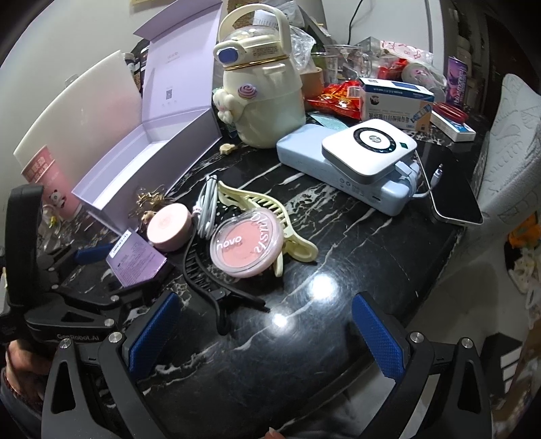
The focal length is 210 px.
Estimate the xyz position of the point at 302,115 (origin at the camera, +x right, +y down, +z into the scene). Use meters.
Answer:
(0.046, -0.148, 0.236)

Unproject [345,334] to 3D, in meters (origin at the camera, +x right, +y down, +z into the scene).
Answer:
(0.053, 0.070, 0.121)

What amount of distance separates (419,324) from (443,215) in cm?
10.5

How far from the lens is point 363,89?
22.9 cm

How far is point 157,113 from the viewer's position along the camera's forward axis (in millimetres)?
336

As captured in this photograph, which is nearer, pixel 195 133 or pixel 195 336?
pixel 195 336

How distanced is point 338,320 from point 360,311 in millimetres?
35

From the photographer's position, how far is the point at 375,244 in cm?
15.5

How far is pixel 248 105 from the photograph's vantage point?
204 mm

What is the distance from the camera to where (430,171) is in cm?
17.9

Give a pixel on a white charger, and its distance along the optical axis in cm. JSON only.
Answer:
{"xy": [368, 148], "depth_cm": 15.5}

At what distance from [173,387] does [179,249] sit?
5.15 inches

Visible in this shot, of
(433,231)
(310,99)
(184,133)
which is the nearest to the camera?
(433,231)

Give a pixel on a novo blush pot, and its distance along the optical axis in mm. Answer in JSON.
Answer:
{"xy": [245, 241], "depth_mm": 147}

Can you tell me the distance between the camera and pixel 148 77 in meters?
0.312

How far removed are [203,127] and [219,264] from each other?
0.778 feet

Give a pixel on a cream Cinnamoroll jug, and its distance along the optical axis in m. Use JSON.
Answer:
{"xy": [263, 97], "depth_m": 0.193}

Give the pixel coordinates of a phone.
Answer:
(452,189)

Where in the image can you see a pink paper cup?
[51, 179]

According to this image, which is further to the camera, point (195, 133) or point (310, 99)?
point (310, 99)

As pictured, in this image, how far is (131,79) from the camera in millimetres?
290

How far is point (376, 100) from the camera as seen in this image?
227 mm
